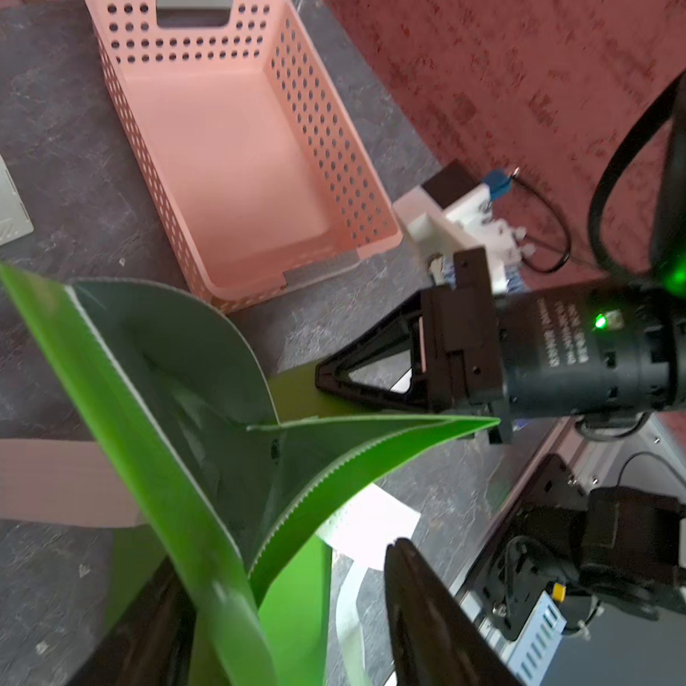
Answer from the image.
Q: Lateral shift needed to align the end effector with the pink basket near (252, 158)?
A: Left 1.8 inches
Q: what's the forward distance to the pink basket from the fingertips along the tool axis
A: 16.5 inches
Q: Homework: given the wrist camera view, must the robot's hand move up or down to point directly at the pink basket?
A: Up
